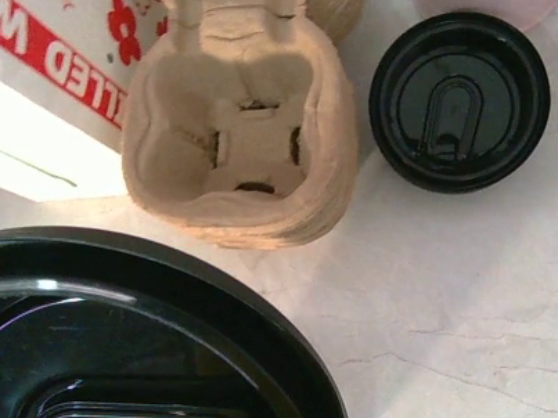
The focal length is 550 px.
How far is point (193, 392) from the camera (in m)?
0.11
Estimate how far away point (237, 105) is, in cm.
29.7
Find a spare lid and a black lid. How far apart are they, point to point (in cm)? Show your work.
Spare lid: pixel (460, 100), depth ~ 29.0 cm
Black lid: pixel (89, 379), depth ~ 10.5 cm
Gap in the image plane ~ 16.1 cm
Depth gap = 29.0 - 10.5 = 18.5 cm
Straight-line distance = sqrt(gap in the image plane**2 + depth gap**2) = sqrt(16.1**2 + 18.5**2) = 24.5 cm
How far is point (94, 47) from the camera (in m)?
0.26
